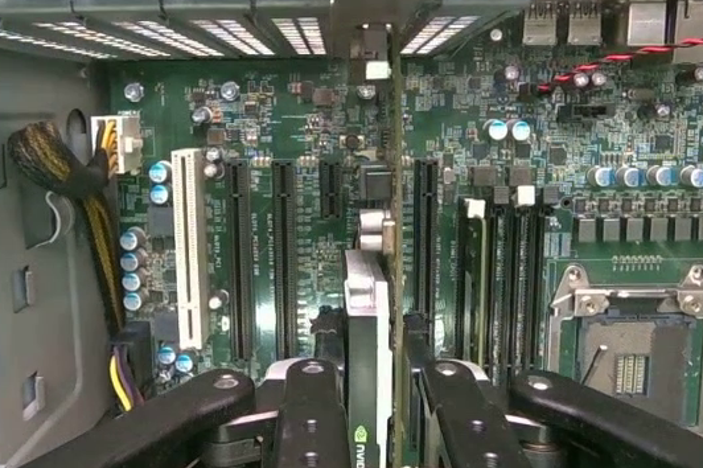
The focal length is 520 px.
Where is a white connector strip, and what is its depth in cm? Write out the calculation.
Location: (188, 161)
Edges: (187, 148), (195, 348)
Span in pixels = √((195 − 187)² + (348 − 148)²) = 200 px
Real span ≈ 8.6 cm
Depth = focal length × real span / span in pixels = 520 × 8.6 / 200 = 22.4 cm
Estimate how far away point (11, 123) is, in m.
0.169
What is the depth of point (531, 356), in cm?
23.3
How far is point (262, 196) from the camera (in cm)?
22.9
